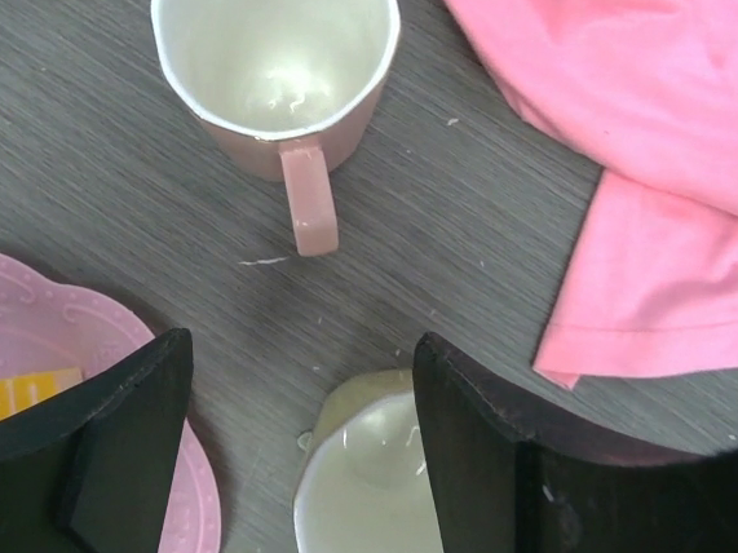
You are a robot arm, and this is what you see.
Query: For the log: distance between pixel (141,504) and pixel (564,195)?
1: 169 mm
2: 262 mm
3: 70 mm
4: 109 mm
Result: 2: 262 mm
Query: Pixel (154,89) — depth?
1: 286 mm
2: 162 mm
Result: 1: 286 mm
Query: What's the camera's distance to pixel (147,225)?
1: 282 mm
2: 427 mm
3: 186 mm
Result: 1: 282 mm
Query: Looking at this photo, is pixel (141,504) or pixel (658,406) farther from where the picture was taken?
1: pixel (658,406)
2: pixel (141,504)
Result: 1: pixel (658,406)
